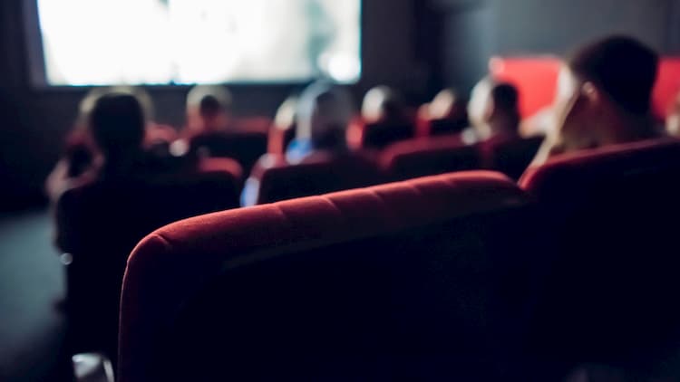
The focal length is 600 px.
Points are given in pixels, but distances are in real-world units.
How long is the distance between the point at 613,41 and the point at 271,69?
5.39m

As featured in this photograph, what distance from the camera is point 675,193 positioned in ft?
4.58

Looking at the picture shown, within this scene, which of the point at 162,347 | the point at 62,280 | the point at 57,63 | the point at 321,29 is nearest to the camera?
the point at 162,347

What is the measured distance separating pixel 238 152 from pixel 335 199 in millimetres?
3241

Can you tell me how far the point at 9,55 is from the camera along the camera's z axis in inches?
228

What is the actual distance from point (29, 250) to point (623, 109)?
150 inches

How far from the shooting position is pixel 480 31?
7.08m

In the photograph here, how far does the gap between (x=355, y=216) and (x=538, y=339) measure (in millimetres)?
715

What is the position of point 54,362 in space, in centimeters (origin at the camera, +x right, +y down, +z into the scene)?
(-113, 68, 236)

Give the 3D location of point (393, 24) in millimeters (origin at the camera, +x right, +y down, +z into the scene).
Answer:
(692, -2133, 7629)

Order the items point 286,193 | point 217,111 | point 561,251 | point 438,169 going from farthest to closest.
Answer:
point 217,111
point 438,169
point 286,193
point 561,251

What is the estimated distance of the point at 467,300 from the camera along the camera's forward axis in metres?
1.01

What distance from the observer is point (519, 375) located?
1.24 m

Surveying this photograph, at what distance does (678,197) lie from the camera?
141cm

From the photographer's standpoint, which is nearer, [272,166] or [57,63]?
[272,166]

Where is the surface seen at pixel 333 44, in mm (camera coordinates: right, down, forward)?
(-82, -1772, 7199)

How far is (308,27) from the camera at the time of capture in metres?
7.00

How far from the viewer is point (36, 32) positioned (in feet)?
19.1

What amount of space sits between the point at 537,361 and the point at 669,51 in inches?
157

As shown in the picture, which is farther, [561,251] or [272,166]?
[272,166]

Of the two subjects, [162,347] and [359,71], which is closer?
[162,347]

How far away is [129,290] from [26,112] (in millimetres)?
5976

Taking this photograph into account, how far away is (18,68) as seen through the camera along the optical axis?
5.84m
